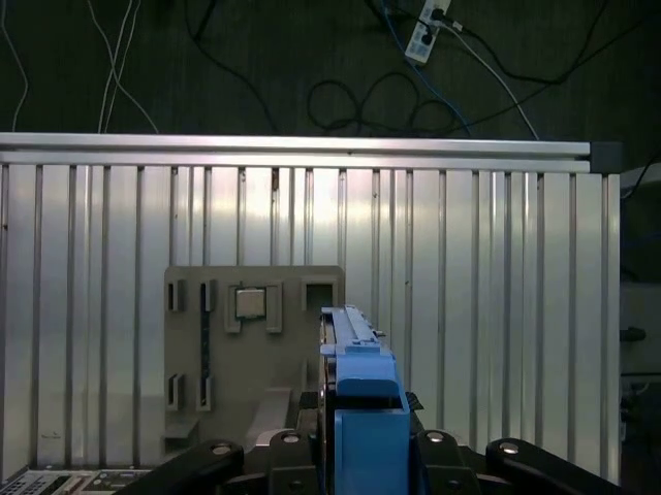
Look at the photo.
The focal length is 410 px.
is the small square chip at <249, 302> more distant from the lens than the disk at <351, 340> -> Yes
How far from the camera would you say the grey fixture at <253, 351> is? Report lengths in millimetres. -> About 473 mm from the camera.
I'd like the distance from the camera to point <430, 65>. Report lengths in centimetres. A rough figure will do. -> It's 133 cm away.
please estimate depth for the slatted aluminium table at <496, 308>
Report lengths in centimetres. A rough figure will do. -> Depth: 49 cm.
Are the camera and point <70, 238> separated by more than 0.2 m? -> Yes
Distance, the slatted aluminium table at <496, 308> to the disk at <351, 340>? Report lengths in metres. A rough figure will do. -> Looks like 0.39 m.
